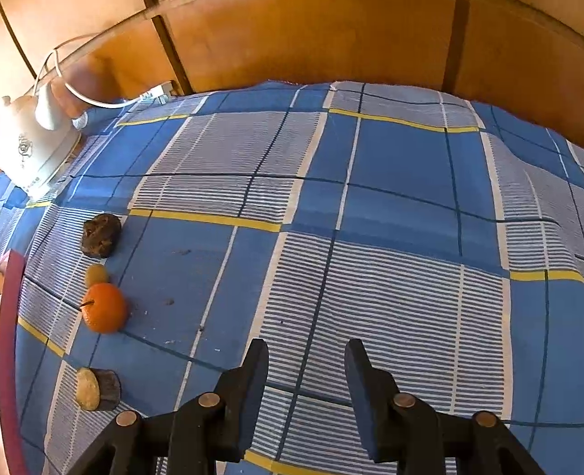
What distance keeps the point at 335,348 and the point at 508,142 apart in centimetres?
29.6

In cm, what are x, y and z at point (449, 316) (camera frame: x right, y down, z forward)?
(10.4, 4.9, 15.8)

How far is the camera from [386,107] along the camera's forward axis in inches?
11.01

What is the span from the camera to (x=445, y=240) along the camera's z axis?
186mm

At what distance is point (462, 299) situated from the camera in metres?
0.162

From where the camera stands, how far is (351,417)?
0.133 m

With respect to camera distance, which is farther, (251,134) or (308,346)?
(251,134)

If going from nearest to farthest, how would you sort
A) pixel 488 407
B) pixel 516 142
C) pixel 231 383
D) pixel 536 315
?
pixel 231 383 → pixel 488 407 → pixel 536 315 → pixel 516 142

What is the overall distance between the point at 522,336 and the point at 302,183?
210mm

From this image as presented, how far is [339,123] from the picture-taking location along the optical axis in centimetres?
27.0

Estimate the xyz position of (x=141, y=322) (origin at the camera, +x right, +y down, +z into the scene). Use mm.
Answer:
(-118, 62, 189)

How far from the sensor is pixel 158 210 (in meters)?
0.246

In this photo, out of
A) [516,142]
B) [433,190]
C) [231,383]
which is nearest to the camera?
[231,383]

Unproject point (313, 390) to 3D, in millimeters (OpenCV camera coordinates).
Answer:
(12, 89, 145)

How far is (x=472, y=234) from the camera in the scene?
0.609 ft

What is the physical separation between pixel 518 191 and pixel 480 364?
15.7 centimetres

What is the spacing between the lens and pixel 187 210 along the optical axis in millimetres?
238

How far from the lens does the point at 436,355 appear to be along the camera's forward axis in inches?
5.72

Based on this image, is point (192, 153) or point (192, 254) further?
point (192, 153)

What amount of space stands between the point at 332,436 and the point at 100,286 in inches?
7.65

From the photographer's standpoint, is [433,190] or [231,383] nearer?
[231,383]

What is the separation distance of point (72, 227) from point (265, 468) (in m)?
0.323
